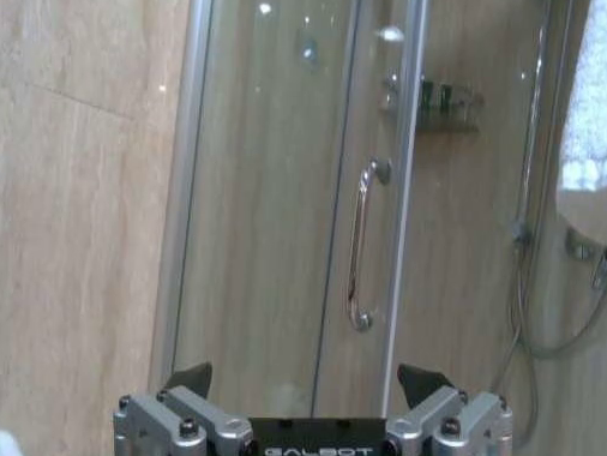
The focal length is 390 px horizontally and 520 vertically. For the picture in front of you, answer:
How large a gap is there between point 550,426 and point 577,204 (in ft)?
2.685

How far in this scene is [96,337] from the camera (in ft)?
2.142

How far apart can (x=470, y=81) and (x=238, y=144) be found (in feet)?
2.647

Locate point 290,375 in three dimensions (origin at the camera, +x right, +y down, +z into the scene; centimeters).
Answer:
(-1.7, 15.0, 52.8)

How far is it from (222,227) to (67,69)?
0.304 m

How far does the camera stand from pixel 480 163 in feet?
3.681

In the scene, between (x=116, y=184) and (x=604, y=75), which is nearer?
(x=604, y=75)

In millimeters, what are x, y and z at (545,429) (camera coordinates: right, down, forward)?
(578, 362, 944)

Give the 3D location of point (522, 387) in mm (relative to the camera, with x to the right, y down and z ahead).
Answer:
(546, 299, 987)

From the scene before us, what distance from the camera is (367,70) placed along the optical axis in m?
0.498

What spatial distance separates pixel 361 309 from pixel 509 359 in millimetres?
736

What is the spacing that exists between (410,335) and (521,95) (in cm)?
58.7

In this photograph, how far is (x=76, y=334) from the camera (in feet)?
2.065

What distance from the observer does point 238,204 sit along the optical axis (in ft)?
2.125

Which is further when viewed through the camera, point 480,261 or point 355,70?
point 480,261

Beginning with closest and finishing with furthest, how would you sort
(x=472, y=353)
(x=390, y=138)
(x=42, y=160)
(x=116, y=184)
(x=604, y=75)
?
(x=604, y=75) < (x=390, y=138) < (x=42, y=160) < (x=116, y=184) < (x=472, y=353)

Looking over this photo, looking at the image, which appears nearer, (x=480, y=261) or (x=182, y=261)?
(x=182, y=261)

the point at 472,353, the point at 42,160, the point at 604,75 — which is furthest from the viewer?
the point at 472,353

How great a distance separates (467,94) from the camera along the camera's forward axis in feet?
3.800

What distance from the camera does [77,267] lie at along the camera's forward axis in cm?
62.5

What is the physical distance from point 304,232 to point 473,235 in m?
0.741

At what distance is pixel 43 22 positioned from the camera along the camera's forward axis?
22.68 inches

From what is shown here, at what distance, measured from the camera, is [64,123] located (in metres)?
0.602
